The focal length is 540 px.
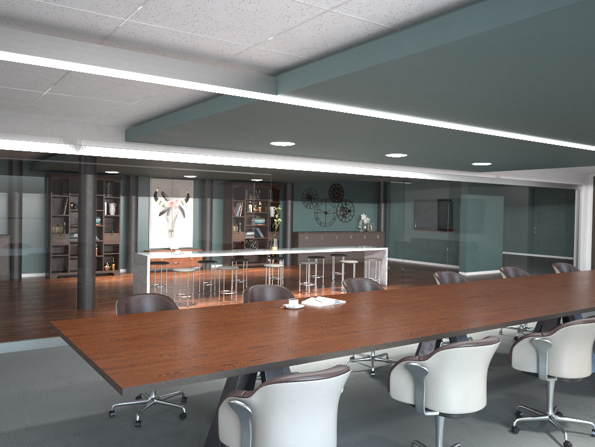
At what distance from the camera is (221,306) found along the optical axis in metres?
3.69

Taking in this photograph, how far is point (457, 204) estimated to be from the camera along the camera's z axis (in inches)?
341

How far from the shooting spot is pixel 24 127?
5.03 m

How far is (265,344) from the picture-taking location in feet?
8.75

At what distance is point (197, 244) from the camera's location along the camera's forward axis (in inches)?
242

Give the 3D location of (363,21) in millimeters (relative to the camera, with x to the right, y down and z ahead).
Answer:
(287, -878, 2348)

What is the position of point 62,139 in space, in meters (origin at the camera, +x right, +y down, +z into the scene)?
(-2.25, -0.81, 5.22)

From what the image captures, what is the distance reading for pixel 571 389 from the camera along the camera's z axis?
13.9ft

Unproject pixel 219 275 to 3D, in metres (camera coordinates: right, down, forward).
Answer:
(-0.90, 0.60, 6.31)

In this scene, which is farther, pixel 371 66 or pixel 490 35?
pixel 371 66

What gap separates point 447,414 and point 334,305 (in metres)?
1.29

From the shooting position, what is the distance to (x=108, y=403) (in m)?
3.81

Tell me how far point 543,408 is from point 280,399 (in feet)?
8.63

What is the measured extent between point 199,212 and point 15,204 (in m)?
1.85

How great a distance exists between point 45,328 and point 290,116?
3299mm

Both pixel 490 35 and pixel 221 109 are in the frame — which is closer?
pixel 490 35

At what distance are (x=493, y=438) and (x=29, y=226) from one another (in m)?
4.36

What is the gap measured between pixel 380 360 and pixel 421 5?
3.28 m

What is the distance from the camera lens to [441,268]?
848 centimetres

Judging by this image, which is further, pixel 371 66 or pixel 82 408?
pixel 82 408

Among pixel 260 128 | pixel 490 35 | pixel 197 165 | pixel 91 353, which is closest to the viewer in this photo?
pixel 490 35

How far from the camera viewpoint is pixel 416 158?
6.73m

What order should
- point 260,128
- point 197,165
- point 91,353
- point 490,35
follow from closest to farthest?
point 490,35
point 91,353
point 260,128
point 197,165
